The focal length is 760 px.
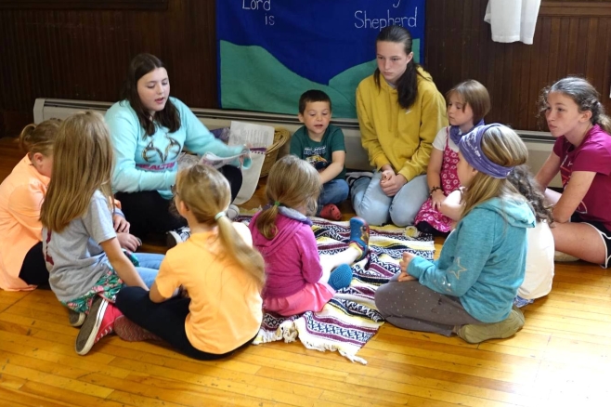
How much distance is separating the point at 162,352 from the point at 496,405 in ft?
3.51

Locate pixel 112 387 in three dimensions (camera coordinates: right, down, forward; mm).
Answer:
(-586, 560, 2343)

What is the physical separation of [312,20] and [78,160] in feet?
6.54

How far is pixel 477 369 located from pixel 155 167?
1702 millimetres

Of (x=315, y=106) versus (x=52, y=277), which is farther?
(x=315, y=106)

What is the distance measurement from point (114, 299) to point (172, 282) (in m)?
0.36

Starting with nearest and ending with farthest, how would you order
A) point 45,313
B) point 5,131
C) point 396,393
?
point 396,393, point 45,313, point 5,131

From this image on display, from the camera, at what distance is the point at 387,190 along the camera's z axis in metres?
3.55

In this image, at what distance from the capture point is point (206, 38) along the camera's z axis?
4.40 metres

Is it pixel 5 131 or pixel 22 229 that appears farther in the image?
pixel 5 131

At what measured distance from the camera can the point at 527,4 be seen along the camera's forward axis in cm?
359

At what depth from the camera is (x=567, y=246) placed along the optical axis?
3077mm

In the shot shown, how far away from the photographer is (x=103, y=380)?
238 centimetres

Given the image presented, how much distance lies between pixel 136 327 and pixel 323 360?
2.13ft

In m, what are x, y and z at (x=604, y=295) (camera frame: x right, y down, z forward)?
(1.11, 0.34, 2.86)

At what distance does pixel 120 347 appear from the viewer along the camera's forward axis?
2.57 meters

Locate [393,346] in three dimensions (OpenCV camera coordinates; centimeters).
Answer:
(29, 47, 253)

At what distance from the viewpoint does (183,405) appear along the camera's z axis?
2242 mm

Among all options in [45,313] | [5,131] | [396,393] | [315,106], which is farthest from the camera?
[5,131]

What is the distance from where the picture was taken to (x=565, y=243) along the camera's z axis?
3071 millimetres

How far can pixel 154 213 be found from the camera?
3.32m

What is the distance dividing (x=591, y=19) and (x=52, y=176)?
2611 mm

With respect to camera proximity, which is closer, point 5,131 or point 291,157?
point 291,157
